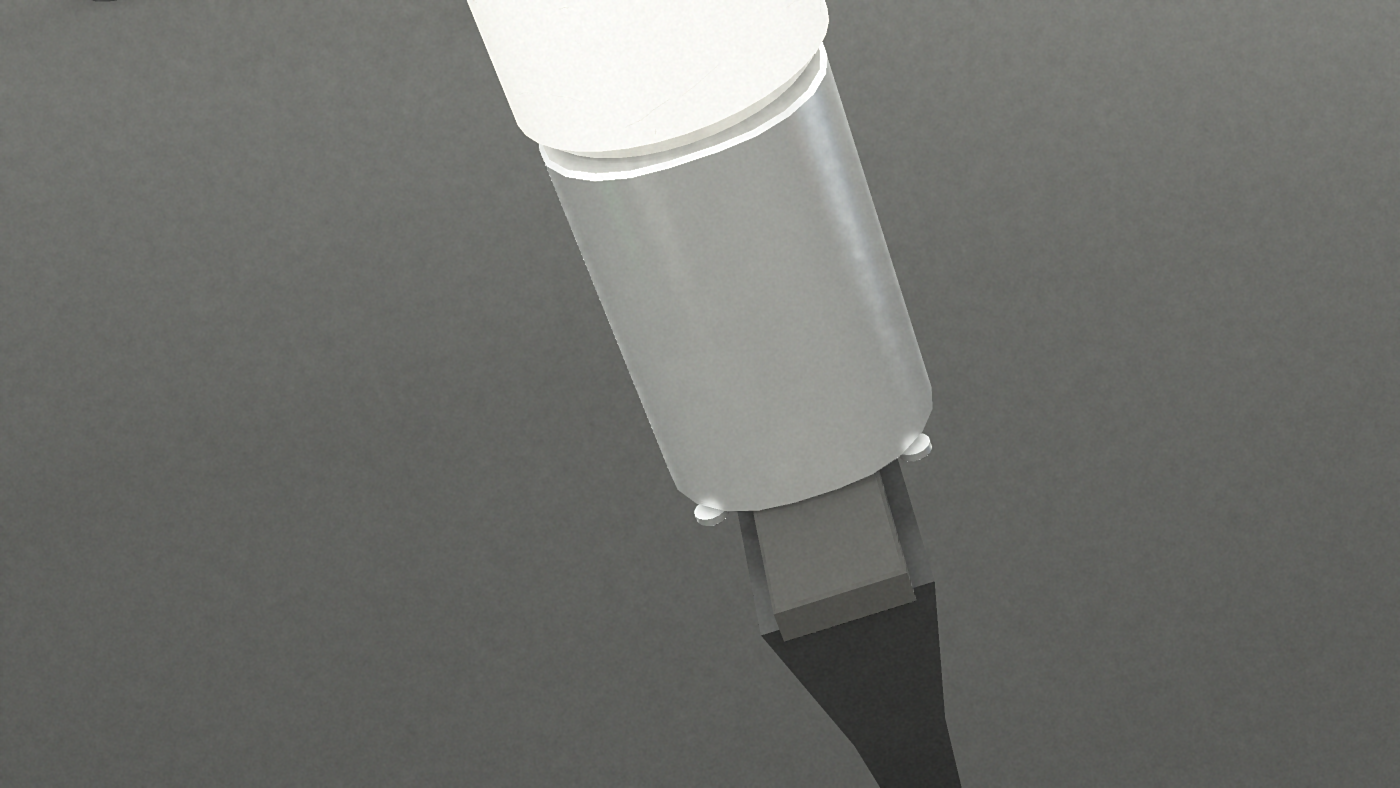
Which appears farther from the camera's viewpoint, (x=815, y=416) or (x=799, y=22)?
(x=815, y=416)

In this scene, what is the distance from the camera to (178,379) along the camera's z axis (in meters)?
1.174

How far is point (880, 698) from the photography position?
33.1cm

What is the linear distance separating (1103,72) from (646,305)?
1475 millimetres

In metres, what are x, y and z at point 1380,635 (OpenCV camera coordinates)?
(0.269, 0.095, 0.897)

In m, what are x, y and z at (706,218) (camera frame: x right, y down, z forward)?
(0.001, -0.023, 0.295)

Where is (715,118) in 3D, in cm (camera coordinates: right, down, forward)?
(0.2, -3.5, 28.8)

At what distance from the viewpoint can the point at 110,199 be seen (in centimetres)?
146.8

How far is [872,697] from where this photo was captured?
1.085 feet

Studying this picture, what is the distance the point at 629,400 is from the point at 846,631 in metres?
0.825

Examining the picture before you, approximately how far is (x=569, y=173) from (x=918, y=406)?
0.207ft

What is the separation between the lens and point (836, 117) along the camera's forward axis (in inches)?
11.84

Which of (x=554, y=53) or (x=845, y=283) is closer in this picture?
(x=554, y=53)

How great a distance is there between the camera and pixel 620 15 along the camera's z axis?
0.279 meters

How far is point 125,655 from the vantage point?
2.953 feet

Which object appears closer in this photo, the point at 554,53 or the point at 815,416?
the point at 554,53

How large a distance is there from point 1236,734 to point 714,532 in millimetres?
259

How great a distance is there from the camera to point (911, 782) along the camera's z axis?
355mm

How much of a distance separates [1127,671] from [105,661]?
40.0cm

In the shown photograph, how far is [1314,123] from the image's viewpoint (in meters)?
1.585

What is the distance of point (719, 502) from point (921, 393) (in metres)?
0.033
